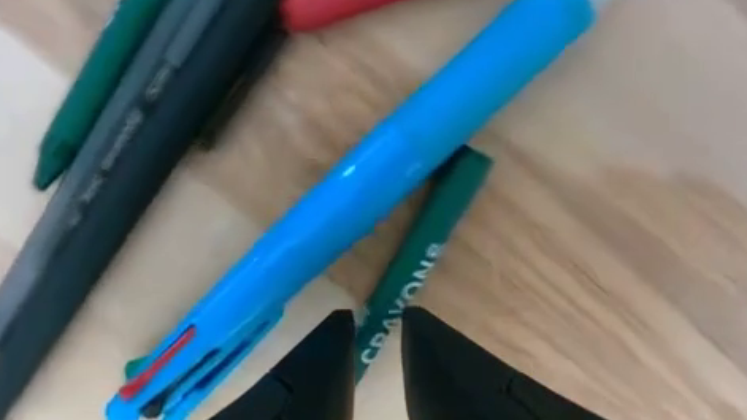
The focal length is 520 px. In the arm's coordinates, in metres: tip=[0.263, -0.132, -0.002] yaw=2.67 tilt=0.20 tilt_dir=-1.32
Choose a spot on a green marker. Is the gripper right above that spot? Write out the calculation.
Green marker: pixel (422, 263)
Going straight down, the gripper lands at: (382, 325)
Offset right in the picture ≈ 0.009 m
Offset up in the picture ≈ 0.015 m
Picture right, in the arm's axes = (cos(yaw), sin(yaw)) = (cos(2.67), sin(2.67)) = (-0.891, 0.454)
Picture up, in the arm's axes = (-sin(yaw), cos(yaw)) = (-0.454, -0.891)
Move = offset right * picture right + offset up * picture up = 0.009 * (-0.891, 0.454) + 0.015 * (-0.454, -0.891) = (-0.015, -0.009) m
Goal = tip + move = (0.263, -0.132) + (-0.015, -0.009) = (0.248, -0.141) m
Length of the move = sqrt((-0.015)^2 + (-0.009)^2) = 0.017 m
Lined up (within 0.02 m)? 0.017 < 0.02, so yes
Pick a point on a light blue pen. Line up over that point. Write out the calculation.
Light blue pen: pixel (376, 192)
Going straight down, the gripper lands at: (382, 325)
Offset right in the picture ≈ 0.000 m
Offset up in the picture ≈ 0.031 m
Picture right, in the arm's axes = (cos(yaw), sin(yaw)) = (cos(2.67), sin(2.67)) = (-0.891, 0.454)
Picture up, in the arm's axes = (-sin(yaw), cos(yaw)) = (-0.454, -0.891)
Move = offset right * picture right + offset up * picture up = 0.000 * (-0.891, 0.454) + 0.031 * (-0.454, -0.891) = (-0.014, -0.028) m
Goal = tip + move = (0.263, -0.132) + (-0.014, -0.028) = (0.249, -0.160) m
Length of the move = sqrt((-0.014)^2 + (-0.028)^2) = 0.031 m
Lined up to begin with (within 0.02 m)? 0.031 >= 0.02, so no
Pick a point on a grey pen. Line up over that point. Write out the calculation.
Grey pen: pixel (108, 160)
Going straight down, the gripper lands at: (382, 325)
Offset right in the picture ≈ -0.059 m
Offset up in the picture ≈ 0.037 m
Picture right, in the arm's axes = (cos(yaw), sin(yaw)) = (cos(2.67), sin(2.67)) = (-0.891, 0.454)
Picture up, in the arm's axes = (-sin(yaw), cos(yaw)) = (-0.454, -0.891)
Move = offset right * picture right + offset up * picture up = -0.059 * (-0.891, 0.454) + 0.037 * (-0.454, -0.891) = (0.036, -0.060) m
Goal = tip + move = (0.263, -0.132) + (0.036, -0.060) = (0.299, -0.192) m
Length of the move = sqrt(0.036^2 + (-0.060)^2) = 0.070 m
Lined up to begin with (within 0.02 m)? 0.070 >= 0.02, so no
